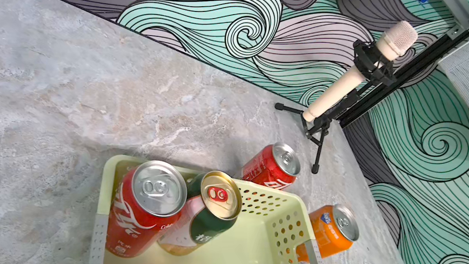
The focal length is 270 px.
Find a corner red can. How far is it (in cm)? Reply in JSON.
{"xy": [273, 169], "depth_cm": 37.8}
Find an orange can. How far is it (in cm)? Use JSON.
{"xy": [333, 220], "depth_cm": 38.0}
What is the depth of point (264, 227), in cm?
44.9
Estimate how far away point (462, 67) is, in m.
0.600
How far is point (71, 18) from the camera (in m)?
0.458
